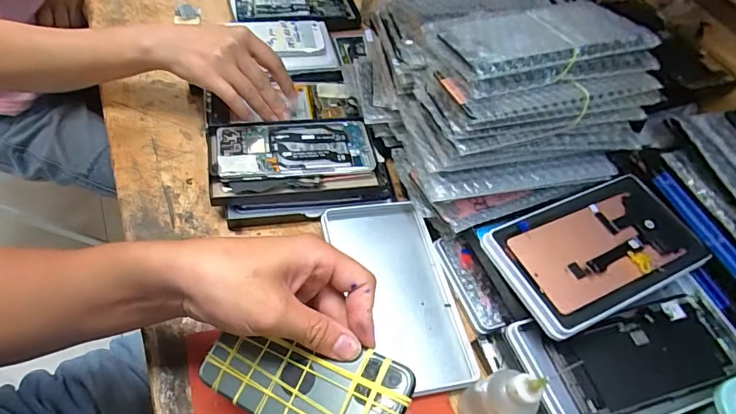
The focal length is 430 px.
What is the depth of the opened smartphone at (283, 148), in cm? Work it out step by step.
Edge pixels: (209, 155), (373, 148)
Actual span across the line of sight ≈ 17.4 cm
Span in the image = √((373 − 209)² + (155 − 148)²) = 164 px
Depth = focal length × actual span ÷ span in the image = 430 × 17.4 ÷ 164 = 45.6 cm
